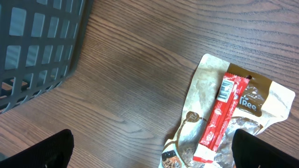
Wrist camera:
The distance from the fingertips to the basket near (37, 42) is 0.170 m.
